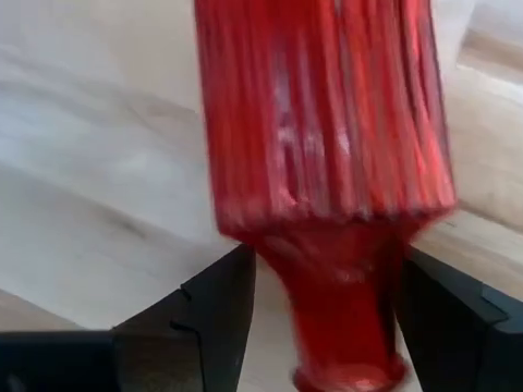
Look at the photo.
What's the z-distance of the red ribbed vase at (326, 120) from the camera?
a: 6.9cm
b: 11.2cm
a
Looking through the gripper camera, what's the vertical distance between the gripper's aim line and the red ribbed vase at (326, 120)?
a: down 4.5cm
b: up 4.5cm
b
